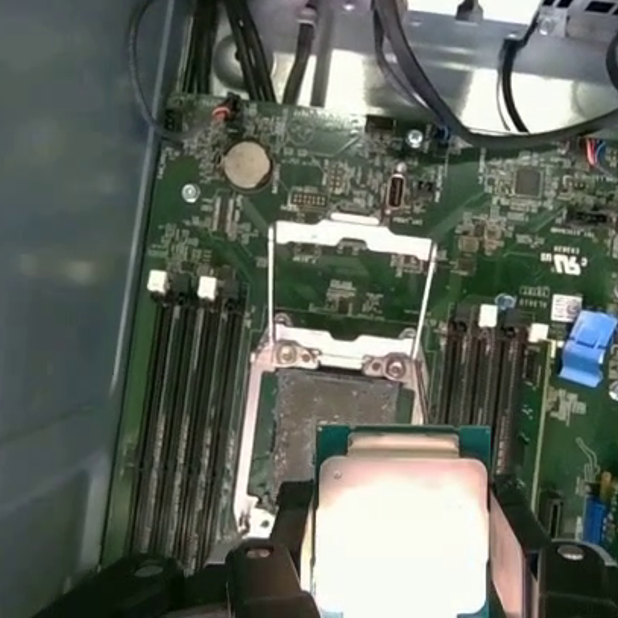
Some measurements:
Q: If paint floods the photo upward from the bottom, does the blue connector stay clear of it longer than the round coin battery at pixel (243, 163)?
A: No
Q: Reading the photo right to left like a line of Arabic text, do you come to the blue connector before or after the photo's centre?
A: Before
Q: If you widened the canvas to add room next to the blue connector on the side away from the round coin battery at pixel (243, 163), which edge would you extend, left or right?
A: Right
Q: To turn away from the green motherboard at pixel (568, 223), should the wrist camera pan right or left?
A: Left
